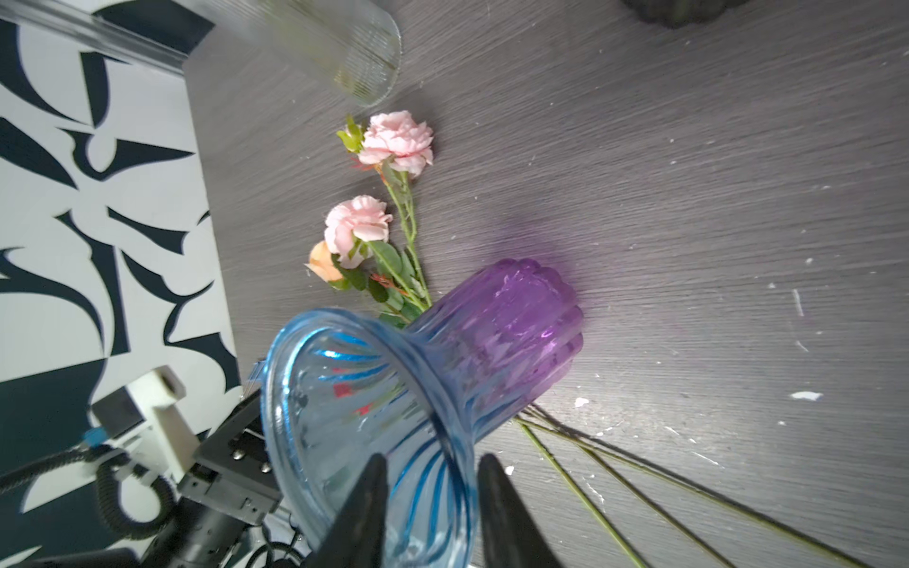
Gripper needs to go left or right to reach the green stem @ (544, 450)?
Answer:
The answer is right.
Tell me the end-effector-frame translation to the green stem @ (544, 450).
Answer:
Go 0.104m to the right, 0.176m down and 0.139m forward.
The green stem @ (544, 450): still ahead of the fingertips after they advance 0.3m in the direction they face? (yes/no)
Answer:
No
